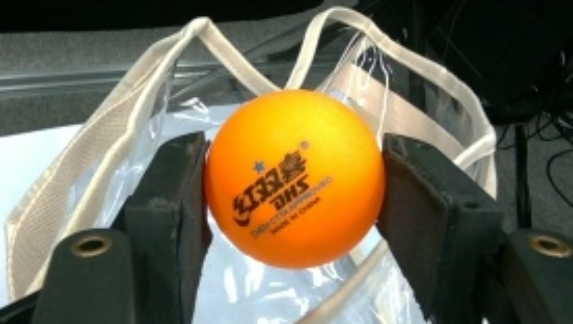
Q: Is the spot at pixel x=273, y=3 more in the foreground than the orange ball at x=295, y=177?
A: no
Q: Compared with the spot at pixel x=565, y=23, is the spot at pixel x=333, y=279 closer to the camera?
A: yes
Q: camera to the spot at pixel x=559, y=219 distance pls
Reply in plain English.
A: The spot at pixel x=559, y=219 has a depth from the camera of 4.7 ft.
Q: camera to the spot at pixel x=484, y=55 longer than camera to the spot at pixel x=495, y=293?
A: yes
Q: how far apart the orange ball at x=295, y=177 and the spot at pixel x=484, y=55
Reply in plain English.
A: Taking depth into account, the orange ball at x=295, y=177 and the spot at pixel x=484, y=55 are 5.3 ft apart.
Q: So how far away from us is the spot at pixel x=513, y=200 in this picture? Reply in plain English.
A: Seen from the camera, the spot at pixel x=513, y=200 lies at a depth of 4.7 ft.
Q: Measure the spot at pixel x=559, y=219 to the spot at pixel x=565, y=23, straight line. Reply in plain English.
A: From the spot at pixel x=559, y=219 to the spot at pixel x=565, y=23 it is 1.9 ft.
